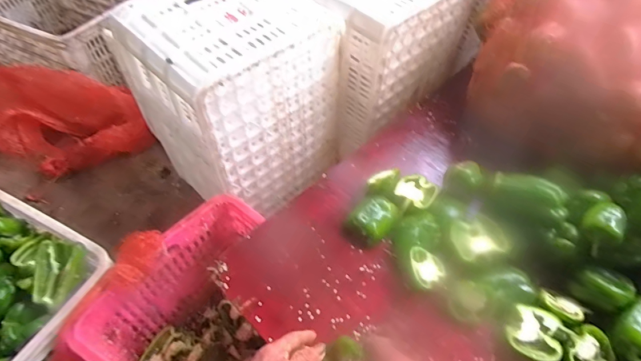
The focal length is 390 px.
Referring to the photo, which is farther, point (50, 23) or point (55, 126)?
point (50, 23)

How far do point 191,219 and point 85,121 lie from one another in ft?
2.395

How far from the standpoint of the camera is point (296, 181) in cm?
100.8

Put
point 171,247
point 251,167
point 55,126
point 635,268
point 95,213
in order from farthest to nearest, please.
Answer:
point 55,126 > point 95,213 > point 251,167 > point 171,247 > point 635,268

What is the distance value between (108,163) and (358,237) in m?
0.811

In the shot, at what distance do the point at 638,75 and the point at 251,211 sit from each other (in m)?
0.696

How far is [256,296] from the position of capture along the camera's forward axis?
0.645m

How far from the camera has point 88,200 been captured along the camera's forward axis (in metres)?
1.094

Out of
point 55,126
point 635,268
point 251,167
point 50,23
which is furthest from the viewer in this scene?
point 50,23

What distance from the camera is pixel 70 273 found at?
2.174ft

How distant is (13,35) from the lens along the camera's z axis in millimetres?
1161

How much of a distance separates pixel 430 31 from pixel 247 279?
65.3 cm

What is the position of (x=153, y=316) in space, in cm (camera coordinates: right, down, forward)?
(-33.1, 27.1, 79.9)

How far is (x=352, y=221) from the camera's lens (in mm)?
705

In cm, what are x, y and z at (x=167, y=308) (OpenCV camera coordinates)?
(-31.2, 26.3, 82.0)

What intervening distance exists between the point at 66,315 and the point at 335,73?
2.166 feet

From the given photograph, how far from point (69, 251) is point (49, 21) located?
1204 mm

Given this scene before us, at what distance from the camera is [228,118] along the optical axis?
0.727 m

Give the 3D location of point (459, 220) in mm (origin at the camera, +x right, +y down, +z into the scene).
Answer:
(250, 72, 696)

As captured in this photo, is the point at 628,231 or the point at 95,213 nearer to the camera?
the point at 628,231

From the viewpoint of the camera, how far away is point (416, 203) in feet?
2.356

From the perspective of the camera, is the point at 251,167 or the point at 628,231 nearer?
the point at 628,231

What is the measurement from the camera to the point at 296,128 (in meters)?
0.882
